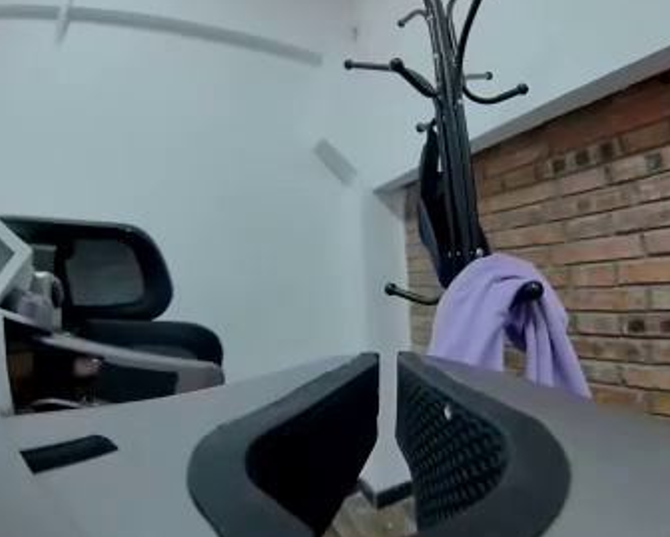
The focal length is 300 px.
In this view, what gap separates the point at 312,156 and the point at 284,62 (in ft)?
1.611

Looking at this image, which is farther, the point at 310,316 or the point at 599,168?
the point at 310,316

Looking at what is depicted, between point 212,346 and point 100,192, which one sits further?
point 100,192

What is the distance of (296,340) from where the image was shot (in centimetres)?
125.2

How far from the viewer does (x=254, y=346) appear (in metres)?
1.189

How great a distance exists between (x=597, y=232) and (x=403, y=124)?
73.4 cm

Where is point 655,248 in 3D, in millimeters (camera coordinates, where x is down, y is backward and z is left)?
(-7, -421, -651)

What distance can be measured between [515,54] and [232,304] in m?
1.230

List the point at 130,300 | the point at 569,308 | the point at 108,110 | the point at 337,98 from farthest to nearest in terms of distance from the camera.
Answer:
the point at 337,98
the point at 108,110
the point at 569,308
the point at 130,300

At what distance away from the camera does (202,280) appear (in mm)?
1122

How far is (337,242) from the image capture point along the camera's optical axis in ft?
4.349

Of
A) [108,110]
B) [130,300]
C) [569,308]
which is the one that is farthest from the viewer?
[108,110]

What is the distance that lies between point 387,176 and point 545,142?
0.590 metres

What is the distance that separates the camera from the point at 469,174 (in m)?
0.407

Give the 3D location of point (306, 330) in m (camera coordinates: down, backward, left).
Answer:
(0.256, -1.270, 0.120)

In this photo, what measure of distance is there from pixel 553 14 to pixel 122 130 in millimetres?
1453

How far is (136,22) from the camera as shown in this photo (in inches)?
38.08

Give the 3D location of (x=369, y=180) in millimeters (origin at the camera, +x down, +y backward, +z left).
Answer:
(-368, -1224, -144)

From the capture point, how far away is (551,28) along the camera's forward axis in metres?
0.431

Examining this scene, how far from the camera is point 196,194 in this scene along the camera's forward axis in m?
1.111

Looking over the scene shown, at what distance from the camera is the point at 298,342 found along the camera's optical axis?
4.111 ft

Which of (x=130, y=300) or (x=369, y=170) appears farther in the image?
(x=369, y=170)

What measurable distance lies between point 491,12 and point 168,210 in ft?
4.160
